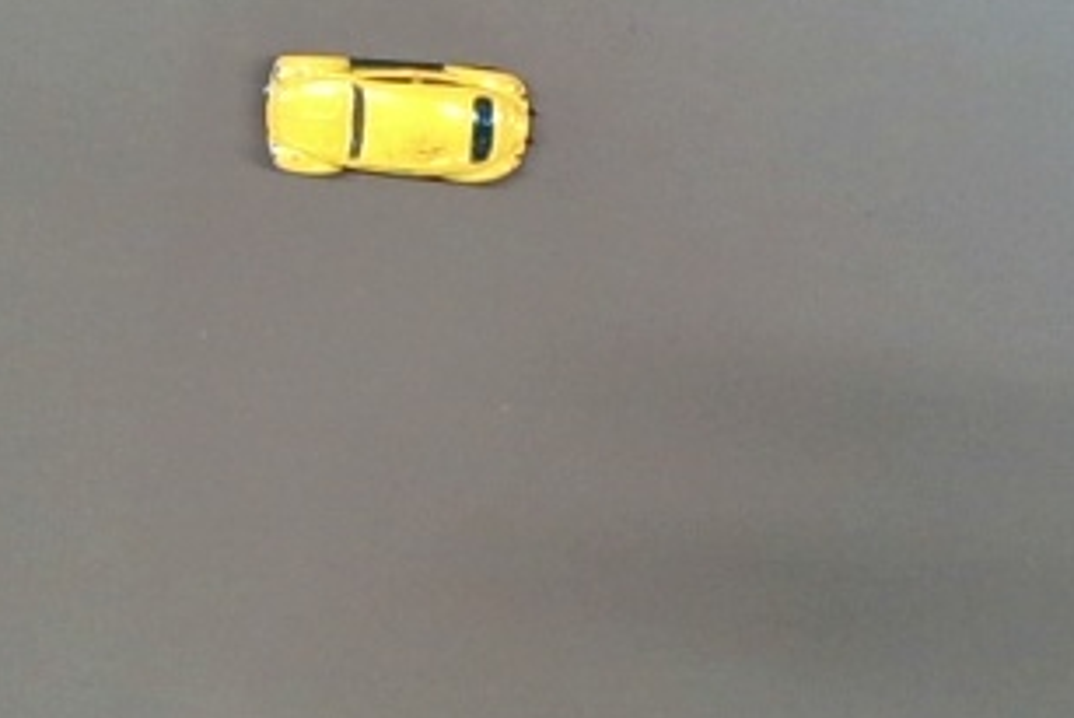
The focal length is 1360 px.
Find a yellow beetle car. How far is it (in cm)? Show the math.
Pixel: (341, 117)
Endpoints: (266, 112), (528, 124)
Size in the image = √((528 - 266)² + (124 - 112)²) = 262 px
Actual size ≈ 10.4 cm
Depth = focal length × actual size / size in the image = 1360 × 10.4 / 262 = 54.0 cm
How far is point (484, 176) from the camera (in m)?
0.553
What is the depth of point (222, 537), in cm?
60.4
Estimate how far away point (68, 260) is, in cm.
57.4
